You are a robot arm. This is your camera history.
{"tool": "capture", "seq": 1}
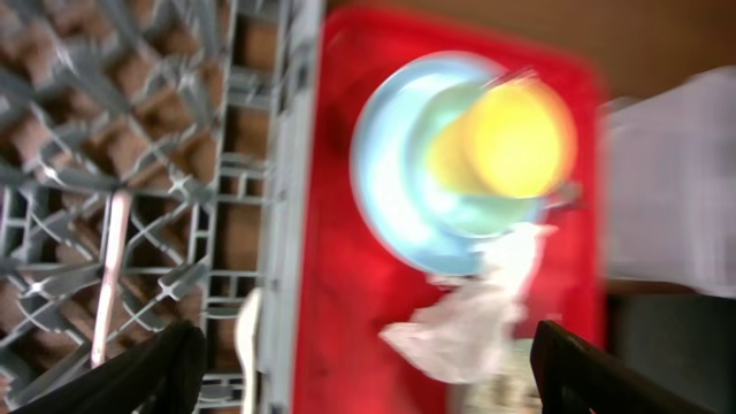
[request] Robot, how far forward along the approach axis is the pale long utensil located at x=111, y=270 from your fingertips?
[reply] Approximately 10.7 centimetres.
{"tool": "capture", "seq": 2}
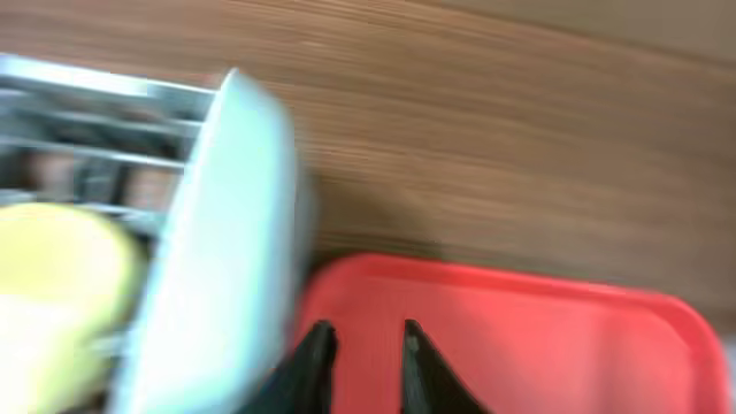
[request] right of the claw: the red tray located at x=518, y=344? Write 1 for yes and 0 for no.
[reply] 1
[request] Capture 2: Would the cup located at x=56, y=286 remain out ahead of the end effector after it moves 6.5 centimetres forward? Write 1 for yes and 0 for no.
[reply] 0
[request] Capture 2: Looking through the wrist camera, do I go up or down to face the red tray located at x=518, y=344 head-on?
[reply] Down.
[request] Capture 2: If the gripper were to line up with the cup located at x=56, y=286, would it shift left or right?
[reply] Left.
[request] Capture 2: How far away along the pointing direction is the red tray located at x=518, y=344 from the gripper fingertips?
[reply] Approximately 12.1 centimetres.
